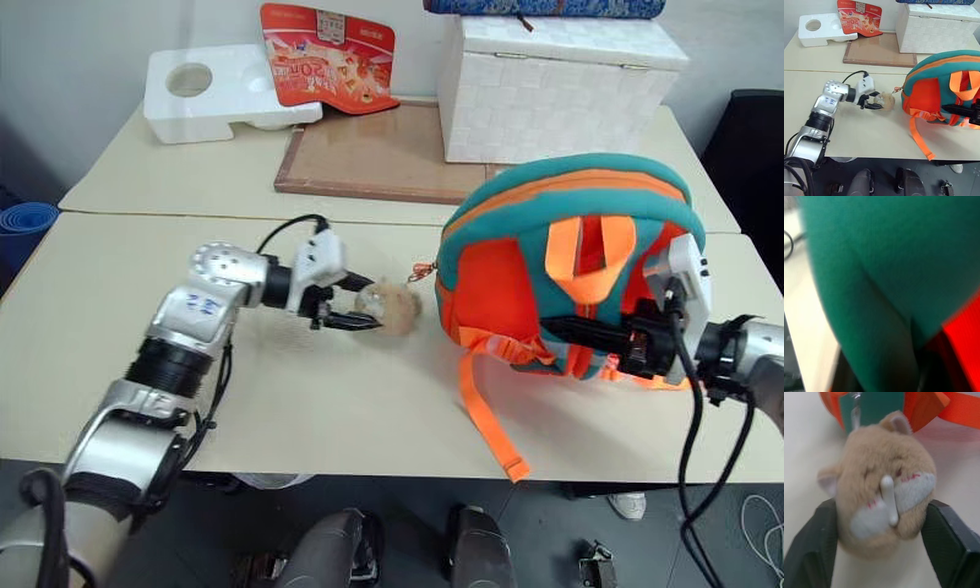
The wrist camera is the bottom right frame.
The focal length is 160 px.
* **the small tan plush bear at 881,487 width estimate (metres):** 0.057
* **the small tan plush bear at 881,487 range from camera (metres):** 0.078
